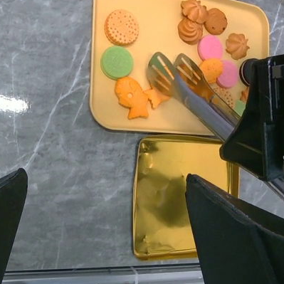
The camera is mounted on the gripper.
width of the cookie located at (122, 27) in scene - 49 millimetres
